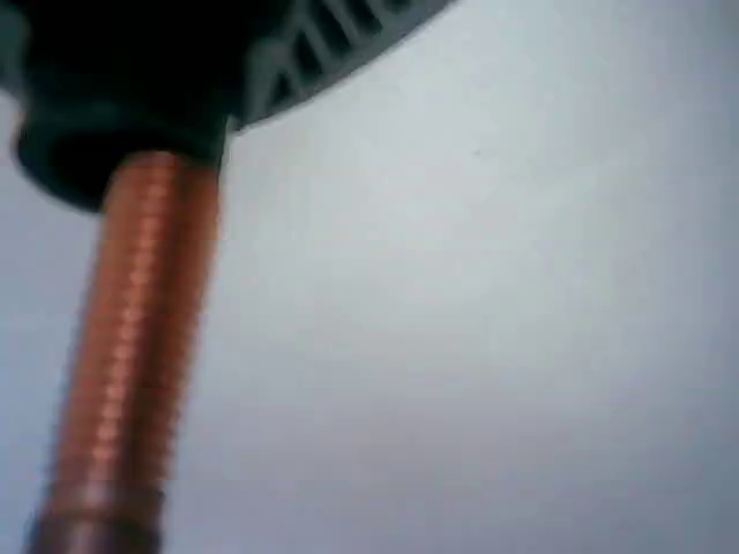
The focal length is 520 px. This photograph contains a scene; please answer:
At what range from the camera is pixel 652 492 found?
0.653ft

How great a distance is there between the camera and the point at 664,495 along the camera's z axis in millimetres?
198

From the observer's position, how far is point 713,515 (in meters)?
0.195

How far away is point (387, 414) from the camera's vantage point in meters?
0.213

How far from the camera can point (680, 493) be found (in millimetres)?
198

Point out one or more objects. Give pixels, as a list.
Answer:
- threaded shaft (133, 359)
- black sleeve (94, 128)
